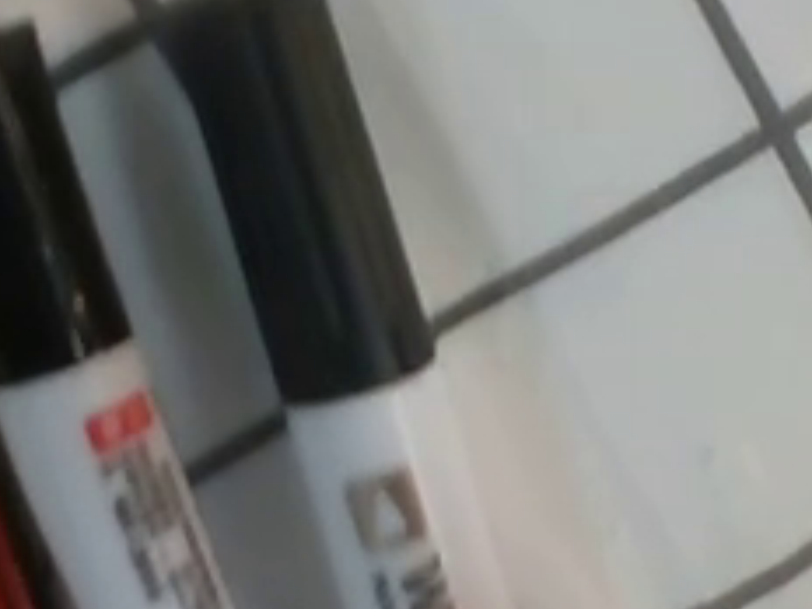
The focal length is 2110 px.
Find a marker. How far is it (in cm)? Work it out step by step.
Location: (260, 71)
Edge pixels: (335, 573), (485, 527)
Apparent size = sqrt((485 - 335)^2 + (573 - 527)^2) = 157 px
Real size: about 1.5 cm
Depth = focal length * real size / apparent size = 2110 * 1.5 / 157 = 20.2 cm
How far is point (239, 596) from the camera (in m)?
0.208
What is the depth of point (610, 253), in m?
0.209
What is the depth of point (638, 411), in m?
0.211
